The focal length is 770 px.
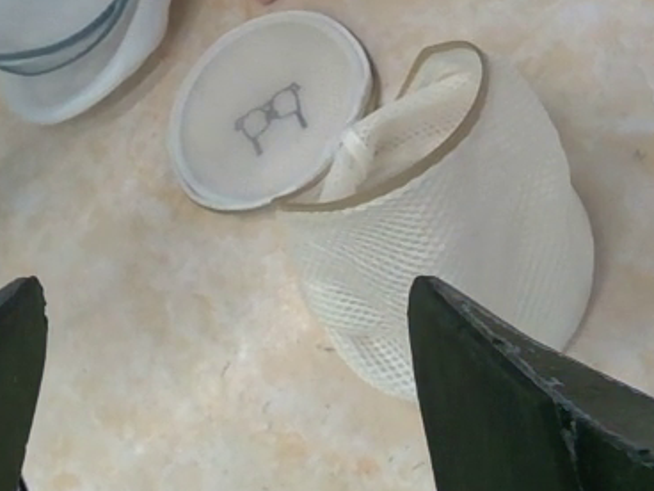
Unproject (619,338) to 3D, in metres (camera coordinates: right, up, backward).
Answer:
(0.150, -0.047, -0.421)

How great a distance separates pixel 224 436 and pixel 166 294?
10.9cm

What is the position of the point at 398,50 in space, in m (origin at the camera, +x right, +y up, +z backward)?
(0.048, 0.134, -0.528)

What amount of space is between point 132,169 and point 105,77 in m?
0.075

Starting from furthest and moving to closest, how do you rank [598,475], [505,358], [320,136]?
[320,136], [505,358], [598,475]

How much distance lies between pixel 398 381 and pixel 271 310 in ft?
0.373

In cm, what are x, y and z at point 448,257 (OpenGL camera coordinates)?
(5.4, -0.5, -35.9)

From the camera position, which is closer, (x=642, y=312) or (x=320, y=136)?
(x=642, y=312)

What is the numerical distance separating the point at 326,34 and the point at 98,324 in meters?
0.267

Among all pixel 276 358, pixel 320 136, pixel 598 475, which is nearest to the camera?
pixel 598 475

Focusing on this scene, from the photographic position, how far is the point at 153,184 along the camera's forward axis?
22.54 inches

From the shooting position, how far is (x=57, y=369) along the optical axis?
1.806 ft

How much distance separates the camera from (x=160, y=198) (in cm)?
56.5

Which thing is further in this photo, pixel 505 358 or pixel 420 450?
pixel 420 450

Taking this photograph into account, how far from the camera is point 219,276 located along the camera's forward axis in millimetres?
524

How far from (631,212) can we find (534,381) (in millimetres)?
371

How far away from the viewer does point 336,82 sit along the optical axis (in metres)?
0.537

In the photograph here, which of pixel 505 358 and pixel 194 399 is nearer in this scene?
pixel 505 358

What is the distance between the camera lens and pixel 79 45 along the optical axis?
1.858ft

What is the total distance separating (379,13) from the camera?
543mm

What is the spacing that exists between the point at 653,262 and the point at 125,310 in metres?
0.340

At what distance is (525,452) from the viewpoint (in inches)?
3.72

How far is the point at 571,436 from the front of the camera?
0.083 metres
